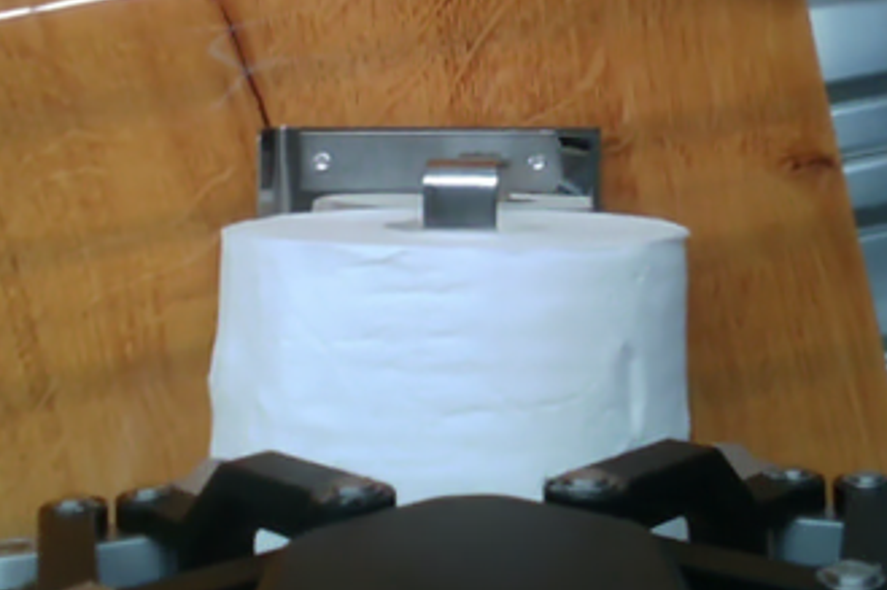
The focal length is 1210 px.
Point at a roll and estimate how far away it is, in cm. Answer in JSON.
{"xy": [448, 359], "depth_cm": 25.0}
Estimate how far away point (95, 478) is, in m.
0.362
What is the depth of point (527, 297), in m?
0.251
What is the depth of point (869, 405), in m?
0.373
